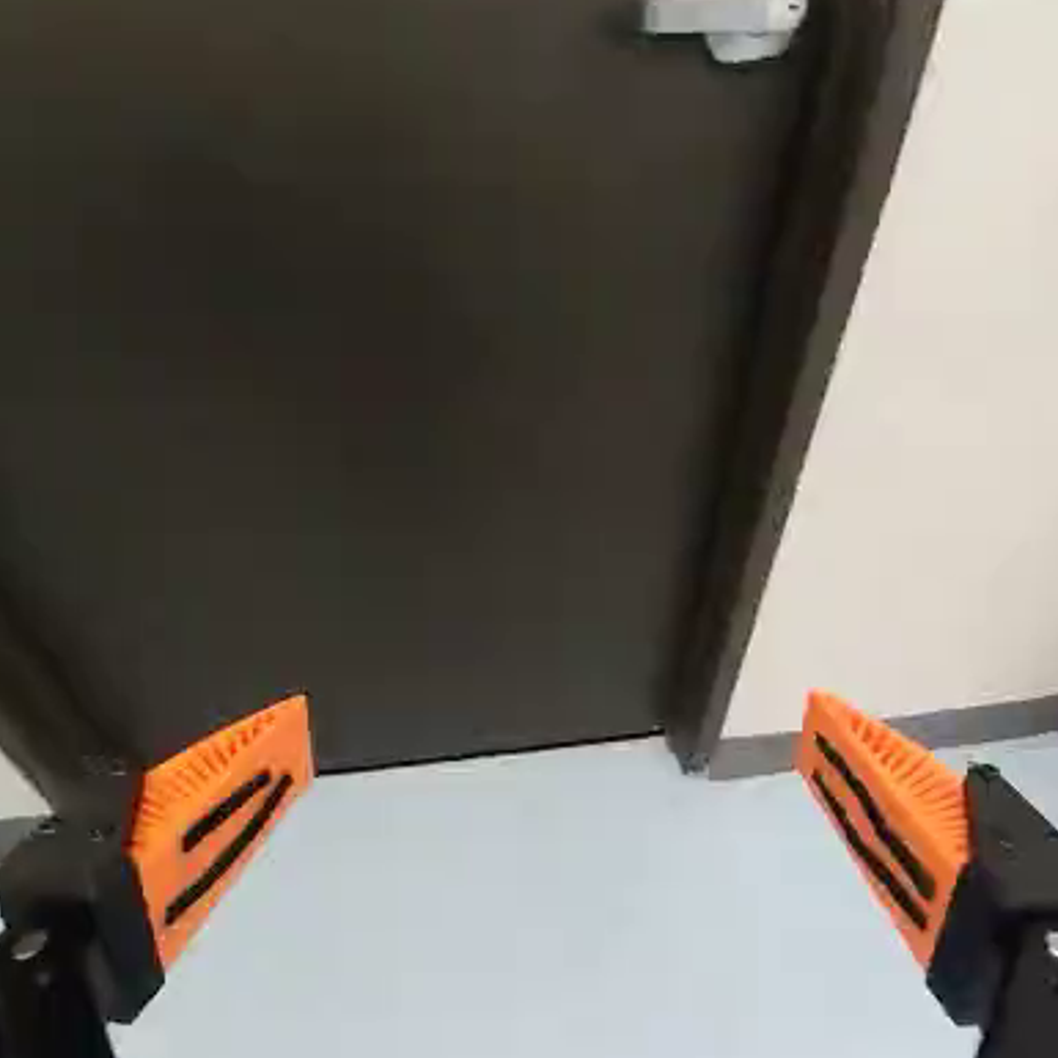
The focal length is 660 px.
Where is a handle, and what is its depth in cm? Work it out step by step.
Location: (737, 4)
Edges: (644, 0), (806, 0)
Size in the image = 806 - 644 = 162 px
Real size ≈ 11.6 cm
Distance = focal length · real size / size in the image = 660 · 11.6 / 162 = 47.3 cm
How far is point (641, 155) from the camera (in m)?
0.571
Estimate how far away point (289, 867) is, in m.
0.935
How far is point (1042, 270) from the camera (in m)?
0.675
